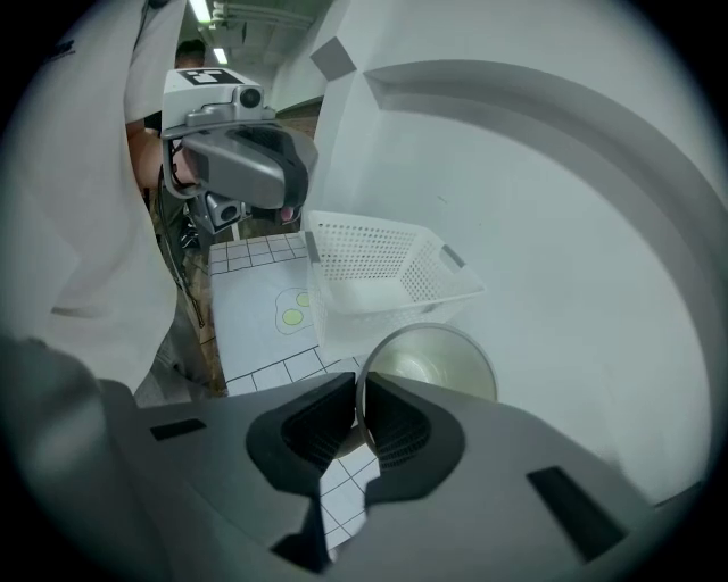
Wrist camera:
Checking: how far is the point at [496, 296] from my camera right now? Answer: 48.4 centimeters
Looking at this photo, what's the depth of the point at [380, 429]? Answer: 8.4 centimeters
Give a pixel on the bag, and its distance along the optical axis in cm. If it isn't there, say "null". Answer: null
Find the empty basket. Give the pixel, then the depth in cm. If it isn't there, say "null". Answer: [381, 267], 51.3 centimeters
